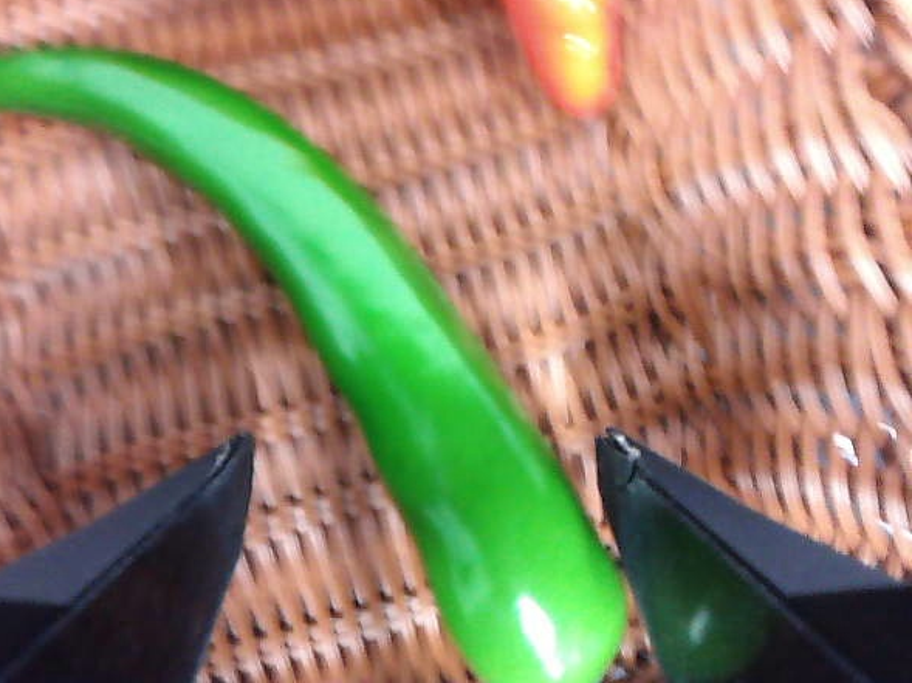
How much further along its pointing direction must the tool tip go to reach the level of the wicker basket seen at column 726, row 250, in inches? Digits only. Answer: 0.4
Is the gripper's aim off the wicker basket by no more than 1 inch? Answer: no
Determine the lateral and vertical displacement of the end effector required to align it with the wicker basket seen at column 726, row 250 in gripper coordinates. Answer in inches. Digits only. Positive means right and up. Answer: 2.2, 1.5
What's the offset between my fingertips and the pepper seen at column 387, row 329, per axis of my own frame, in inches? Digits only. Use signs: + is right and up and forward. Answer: -0.3, 1.1, -0.3
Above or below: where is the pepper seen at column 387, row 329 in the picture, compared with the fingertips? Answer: above
